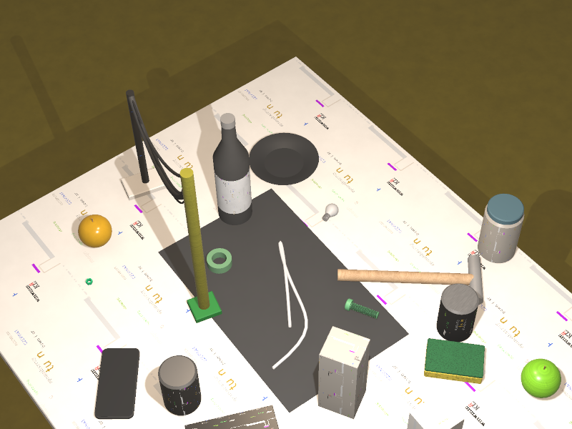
i need the depth for the bottle seen at (232, 175)
a) 3.97 metres
b) 2.25 metres

b)

distance camera the bolt seen at (360, 309)
a) 1.08 metres
b) 9.31 metres
c) 2.21 metres
d) 4.54 metres

c)

distance from camera to the surface at (539, 385)?
a) 4.17 metres
b) 8.48 metres
c) 1.01 metres
d) 2.05 metres

d)

